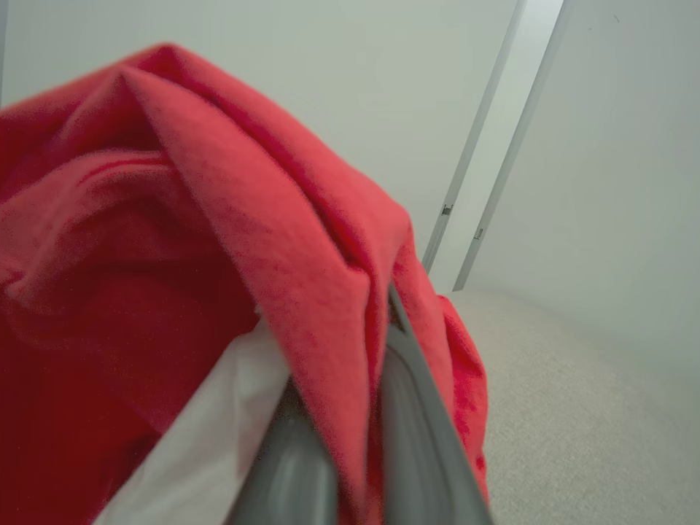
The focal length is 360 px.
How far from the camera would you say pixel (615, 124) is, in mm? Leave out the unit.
609
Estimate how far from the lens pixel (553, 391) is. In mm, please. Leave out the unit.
419
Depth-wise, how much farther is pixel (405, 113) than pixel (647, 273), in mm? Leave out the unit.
181
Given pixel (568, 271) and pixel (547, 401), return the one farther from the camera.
pixel (568, 271)
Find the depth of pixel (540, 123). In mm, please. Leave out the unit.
698
